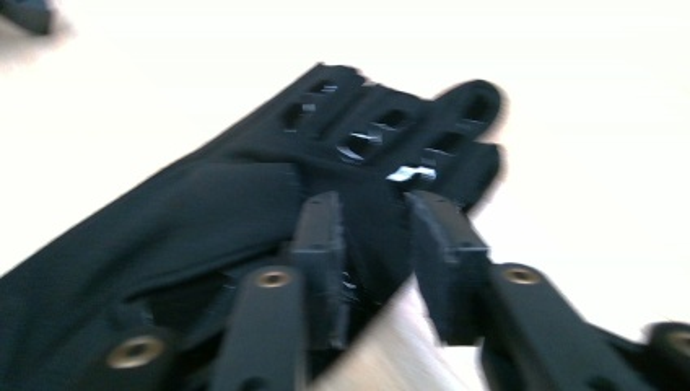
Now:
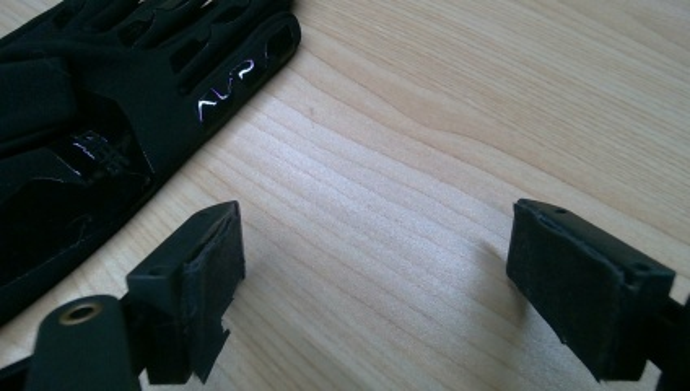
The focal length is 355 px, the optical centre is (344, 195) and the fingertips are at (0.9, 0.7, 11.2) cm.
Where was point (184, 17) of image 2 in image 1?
[400, 137]
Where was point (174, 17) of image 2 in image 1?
[395, 138]
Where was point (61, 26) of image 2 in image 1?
[289, 127]
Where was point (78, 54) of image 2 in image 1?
[309, 164]
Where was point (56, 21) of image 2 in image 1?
[285, 120]
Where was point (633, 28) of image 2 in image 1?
out of view
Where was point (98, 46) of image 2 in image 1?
[325, 158]
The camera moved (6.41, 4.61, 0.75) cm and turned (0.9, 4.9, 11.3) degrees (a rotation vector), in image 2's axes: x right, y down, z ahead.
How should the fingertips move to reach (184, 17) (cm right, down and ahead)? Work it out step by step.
In image 1: (400, 137)
Lens distortion: small
Corrected for the turn = (400, 137) rotated by (-0.9, -4.9, -11.3) degrees = (358, 136)
Shift in x = 358 − 184 = 174 px
Pixels from centre = 358 − 344 = 14 px
Depth = (focal length × move right − pixels from centre × move ahead) ÷ shift = (355 × 6.41 − 14 × 0.75) ÷ 174 = (2275.55 − 10.5) ÷ 174 = 2265.05 ÷ 174 = 13.0 cm
Right of the camera = (x − centre x) × depth ÷ focal length = (184 − 344) × 13.0 ÷ 355 = -5.9 cm
Down from the camera = (y − centre y) × depth ÷ focal length = (17 − 195) × 13.0 ÷ 355 = -6.5 cm
From the fingertips = (right, down, depth) − fingertips = (-5.9, -6.5, 13.0) − (0.9, 0.7, 11.2) = (-6.8, -7.2, 1.8) cm
Between the fingers? no
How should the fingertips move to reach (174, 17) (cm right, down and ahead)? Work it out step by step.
In image 1: (395, 138)
Lens distortion: small
Corrected for the turn = (395, 138) rotated by (-0.9, -4.9, -11.3) degrees = (353, 138)
Shift in x = 353 − 174 = 179 px
Pixels from centre = 353 − 344 = 9 px
Depth = (focal length × move right − pixels from centre × move ahead) ÷ shift = (355 × 6.41 − 9 × 0.75) ÷ 179 = (2275.55 − 6.75) ÷ 179 = 2268.8 ÷ 179 = 12.7 cm
Right of the camera = (x − centre x) × depth ÷ focal length = (174 − 344) × 12.7 ÷ 355 = -6.1 cm
Down from the camera = (y − centre y) × depth ÷ focal length = (17 − 195) × 12.7 ÷ 355 = -6.4 cm
From the fingertips = (right, down, depth) − fingertips = (-6.1, -6.4, 12.7) − (0.9, 0.7, 11.2) = (-7.0, -7.1, 1.5) cm
Between the fingers? no
